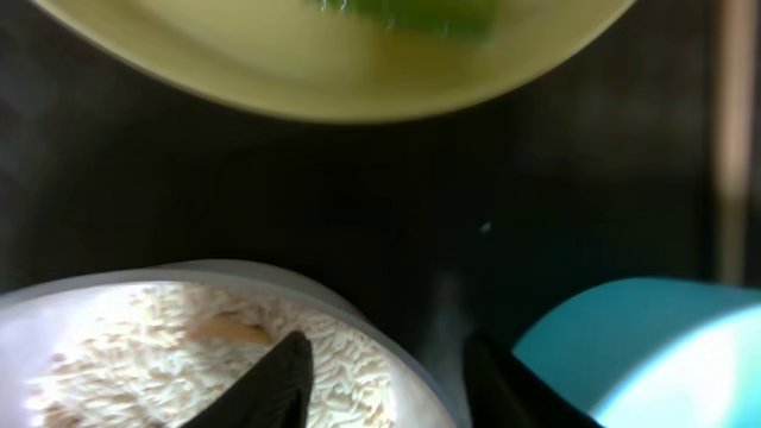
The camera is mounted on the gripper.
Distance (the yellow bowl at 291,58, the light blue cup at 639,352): 0.106 m.
